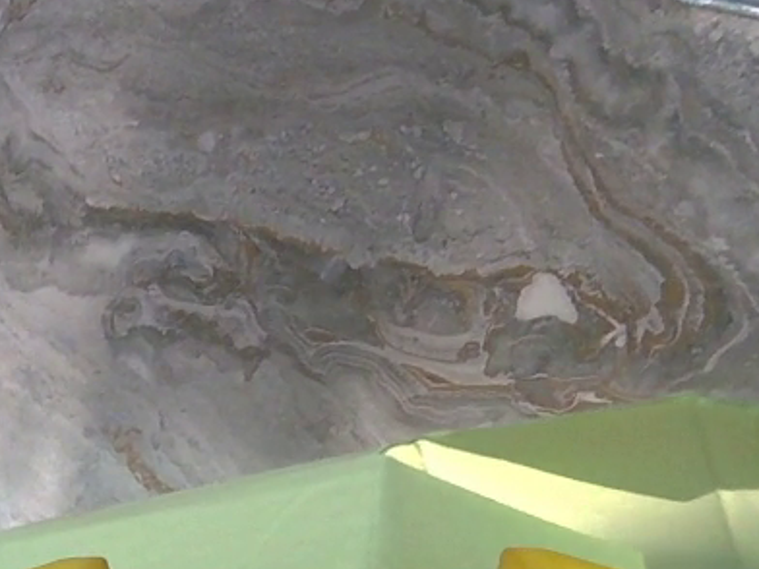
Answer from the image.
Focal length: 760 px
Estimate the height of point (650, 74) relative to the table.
0 millimetres.

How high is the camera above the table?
273 millimetres.

